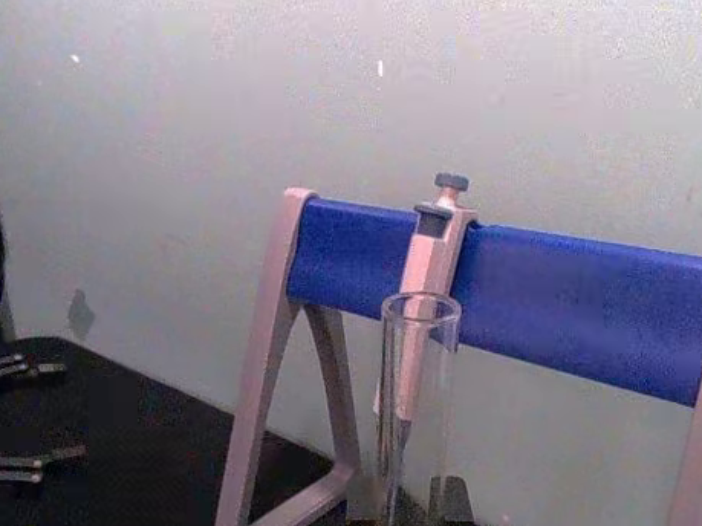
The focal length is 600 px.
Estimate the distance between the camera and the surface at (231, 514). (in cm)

About 42.3 centimeters.

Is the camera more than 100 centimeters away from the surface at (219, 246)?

No.

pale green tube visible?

No.

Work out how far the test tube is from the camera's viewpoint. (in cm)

About 12.4 centimeters.

